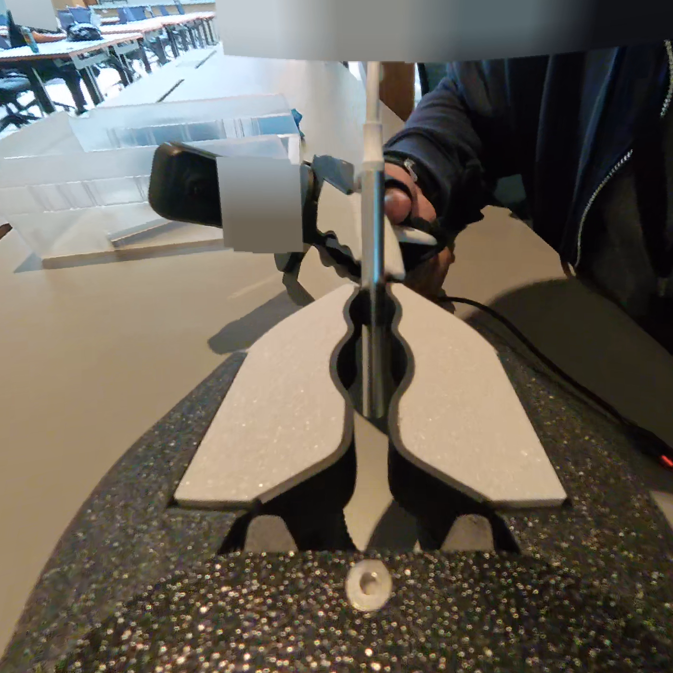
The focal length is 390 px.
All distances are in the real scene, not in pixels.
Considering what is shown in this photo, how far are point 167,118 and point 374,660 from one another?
0.62 metres

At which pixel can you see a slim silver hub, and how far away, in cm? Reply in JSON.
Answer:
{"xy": [375, 286], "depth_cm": 12.6}

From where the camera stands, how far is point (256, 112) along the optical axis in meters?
0.53

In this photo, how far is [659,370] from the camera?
0.23 m

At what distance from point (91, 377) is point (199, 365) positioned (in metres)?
0.07

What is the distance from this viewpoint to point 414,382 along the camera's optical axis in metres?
0.08

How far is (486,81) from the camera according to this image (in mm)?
348

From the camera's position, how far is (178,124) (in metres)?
0.53

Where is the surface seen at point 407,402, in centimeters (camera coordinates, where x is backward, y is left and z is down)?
(-8.0, -1.5, 1.3)

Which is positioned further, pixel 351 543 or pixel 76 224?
pixel 76 224

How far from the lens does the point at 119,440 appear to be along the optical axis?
24.8 cm

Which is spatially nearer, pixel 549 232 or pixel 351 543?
pixel 351 543

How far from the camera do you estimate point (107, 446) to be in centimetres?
24.6

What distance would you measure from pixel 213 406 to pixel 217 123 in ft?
1.83

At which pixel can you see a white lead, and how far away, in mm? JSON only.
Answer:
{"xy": [372, 96], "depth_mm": 116}

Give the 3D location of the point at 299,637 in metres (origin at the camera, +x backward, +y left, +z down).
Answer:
(-0.046, 0.004, 0.034)

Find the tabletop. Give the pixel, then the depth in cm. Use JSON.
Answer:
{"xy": [61, 386], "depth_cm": 28.9}

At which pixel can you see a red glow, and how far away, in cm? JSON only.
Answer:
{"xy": [666, 460], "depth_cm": 19.0}

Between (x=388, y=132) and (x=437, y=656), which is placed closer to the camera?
(x=437, y=656)

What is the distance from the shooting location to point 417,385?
0.08 m

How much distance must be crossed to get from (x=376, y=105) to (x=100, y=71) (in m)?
6.13
